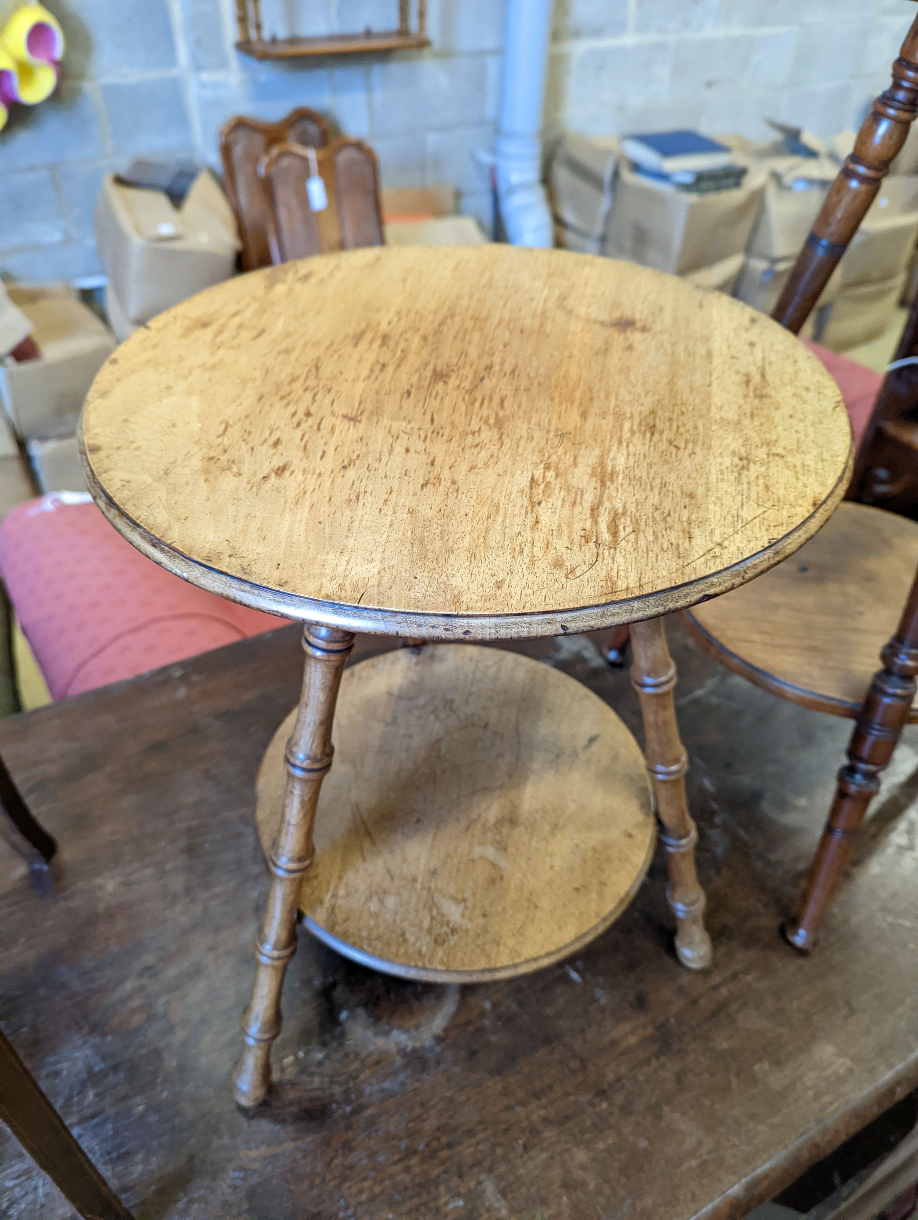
Query: Let's figure out how wide the lower tier shelf at (468, 816) is. Reply in plain English.
Result: Around 1.3 feet, I'd say.
Query: Between the cardboard box at (163, 244) and the bamboo-style turned leg at (292, 855), how far is it? Reply in plain English.
Result: I get 4.2 feet.
Query: Report the depth value at the stacked cardboard box at (649, 215). Reply in plain English.
Result: The depth is 7.2 feet.
